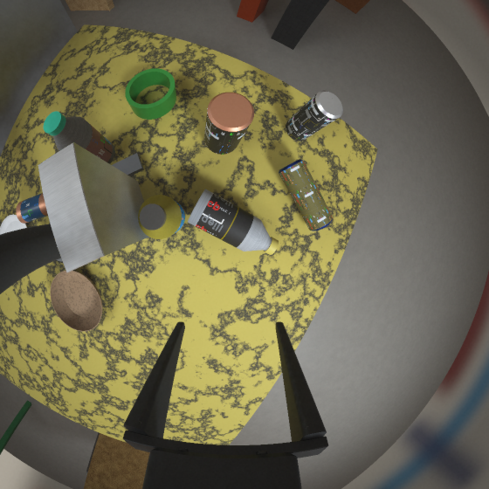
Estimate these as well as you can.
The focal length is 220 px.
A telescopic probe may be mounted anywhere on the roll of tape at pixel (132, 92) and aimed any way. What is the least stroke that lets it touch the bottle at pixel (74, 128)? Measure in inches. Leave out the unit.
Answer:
3
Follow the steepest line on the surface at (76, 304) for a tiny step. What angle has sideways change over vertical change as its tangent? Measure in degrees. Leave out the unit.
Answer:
90
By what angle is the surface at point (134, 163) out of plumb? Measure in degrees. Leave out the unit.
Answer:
89
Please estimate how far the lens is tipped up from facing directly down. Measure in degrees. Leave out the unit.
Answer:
14
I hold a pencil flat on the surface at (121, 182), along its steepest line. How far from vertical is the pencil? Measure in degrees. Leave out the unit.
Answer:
0
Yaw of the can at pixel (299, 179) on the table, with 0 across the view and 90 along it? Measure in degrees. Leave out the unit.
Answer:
58
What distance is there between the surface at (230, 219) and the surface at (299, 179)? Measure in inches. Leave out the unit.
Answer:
6
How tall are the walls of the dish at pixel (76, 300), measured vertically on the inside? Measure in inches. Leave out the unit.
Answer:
1
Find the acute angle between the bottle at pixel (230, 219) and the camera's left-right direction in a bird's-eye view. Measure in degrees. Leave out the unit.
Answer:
29
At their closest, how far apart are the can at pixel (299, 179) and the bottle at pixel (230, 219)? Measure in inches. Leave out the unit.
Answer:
3
